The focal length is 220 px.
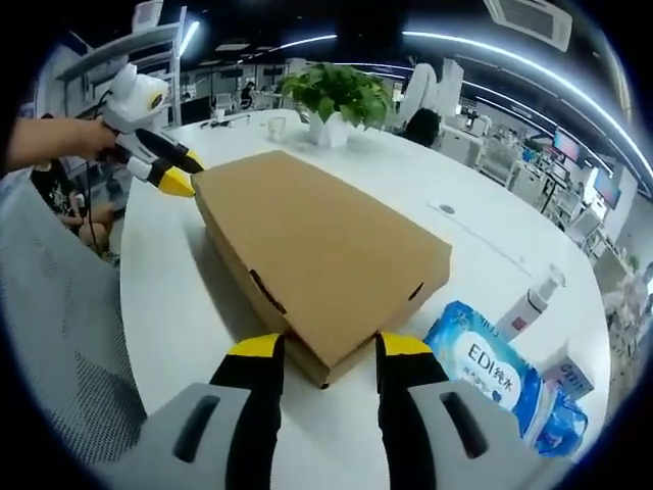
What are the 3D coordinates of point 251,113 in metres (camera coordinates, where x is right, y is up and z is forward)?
(-0.573, 0.965, 1.347)

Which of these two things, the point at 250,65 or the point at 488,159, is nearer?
the point at 488,159

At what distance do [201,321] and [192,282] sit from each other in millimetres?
60

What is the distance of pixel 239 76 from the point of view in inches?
180.06

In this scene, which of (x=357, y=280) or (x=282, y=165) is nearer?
(x=357, y=280)

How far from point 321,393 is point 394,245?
14.3 cm

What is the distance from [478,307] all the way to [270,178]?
320mm

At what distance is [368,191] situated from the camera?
446mm

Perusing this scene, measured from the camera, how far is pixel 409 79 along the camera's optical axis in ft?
13.742

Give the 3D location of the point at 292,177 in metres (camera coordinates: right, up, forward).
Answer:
(-0.042, 0.078, 0.249)

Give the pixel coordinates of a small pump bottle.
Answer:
(531,298)

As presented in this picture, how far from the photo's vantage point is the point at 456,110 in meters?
3.972

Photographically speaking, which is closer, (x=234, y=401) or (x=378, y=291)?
(x=234, y=401)

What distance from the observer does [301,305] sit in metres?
0.122

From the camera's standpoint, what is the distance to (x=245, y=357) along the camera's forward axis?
0.083 m

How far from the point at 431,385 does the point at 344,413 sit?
4.92 inches

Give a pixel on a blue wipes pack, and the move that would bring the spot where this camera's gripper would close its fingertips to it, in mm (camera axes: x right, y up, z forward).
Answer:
[490, 362], offset (148, -63, 11)

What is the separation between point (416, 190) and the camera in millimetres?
484

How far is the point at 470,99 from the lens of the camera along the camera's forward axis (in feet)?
13.516
